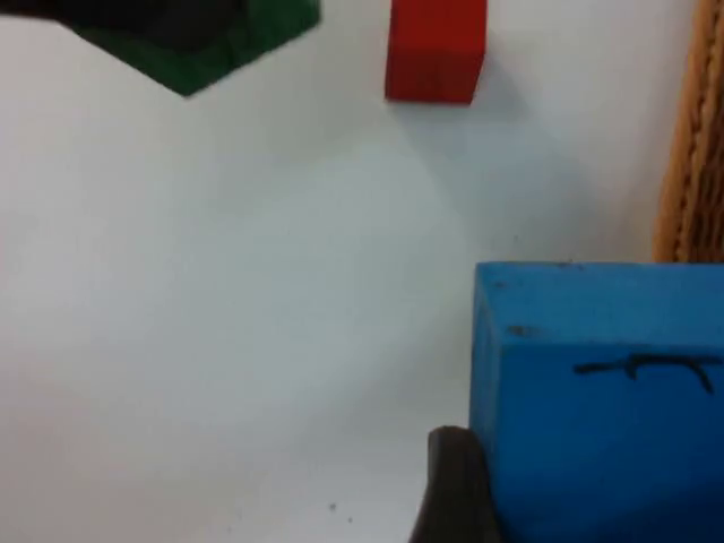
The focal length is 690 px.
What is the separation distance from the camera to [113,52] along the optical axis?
0.166 meters

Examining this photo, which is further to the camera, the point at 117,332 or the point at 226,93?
the point at 226,93

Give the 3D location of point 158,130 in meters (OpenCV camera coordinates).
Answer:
(-0.110, -0.088, 0.379)

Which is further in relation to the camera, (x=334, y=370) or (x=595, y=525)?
(x=334, y=370)

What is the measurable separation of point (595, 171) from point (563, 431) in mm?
307

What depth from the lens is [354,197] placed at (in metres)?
0.369

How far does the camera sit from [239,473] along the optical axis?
13.14 inches

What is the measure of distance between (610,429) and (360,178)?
0.292 m

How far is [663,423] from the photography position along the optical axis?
0.299 feet

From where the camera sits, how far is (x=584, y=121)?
14.93 inches

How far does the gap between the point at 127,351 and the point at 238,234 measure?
8.1 cm

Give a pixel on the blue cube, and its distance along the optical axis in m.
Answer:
(600, 396), 0.091 m

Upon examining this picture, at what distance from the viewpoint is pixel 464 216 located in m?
0.366

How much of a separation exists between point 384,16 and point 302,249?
146mm

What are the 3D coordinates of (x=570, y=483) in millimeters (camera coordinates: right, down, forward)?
(29, 26, 95)

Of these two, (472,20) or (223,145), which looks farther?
(223,145)

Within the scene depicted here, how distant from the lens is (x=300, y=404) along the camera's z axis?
34.2 cm

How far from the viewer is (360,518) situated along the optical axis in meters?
0.328
